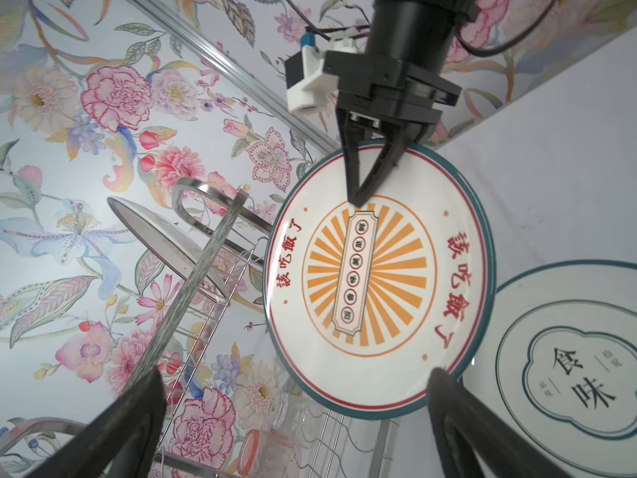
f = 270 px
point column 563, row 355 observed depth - 274 millimeters
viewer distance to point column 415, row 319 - 195 millimeters
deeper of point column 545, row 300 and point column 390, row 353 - point column 545, row 300
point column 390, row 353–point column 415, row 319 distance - 29 millimeters
